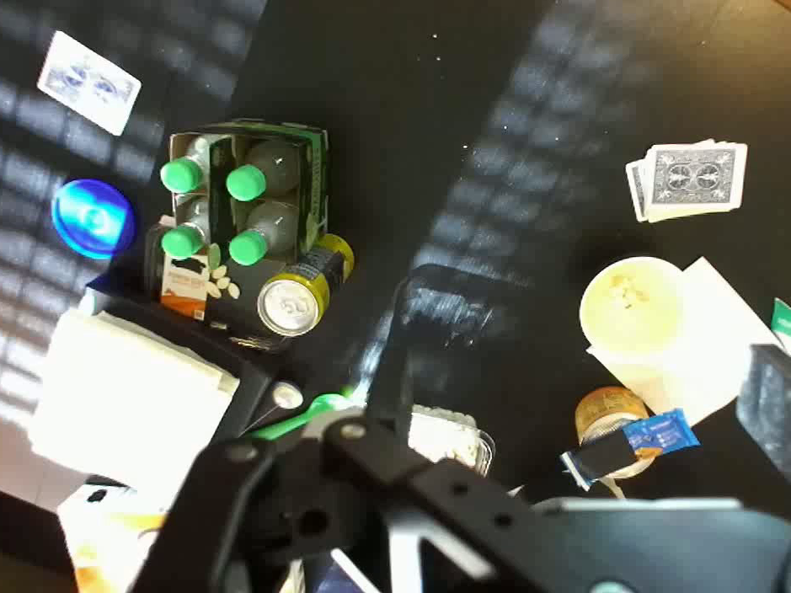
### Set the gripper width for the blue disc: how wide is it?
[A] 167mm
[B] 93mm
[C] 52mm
B

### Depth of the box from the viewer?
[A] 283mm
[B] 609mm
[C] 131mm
B

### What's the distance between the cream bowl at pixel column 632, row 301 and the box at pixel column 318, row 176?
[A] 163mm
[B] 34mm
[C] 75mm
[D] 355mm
D

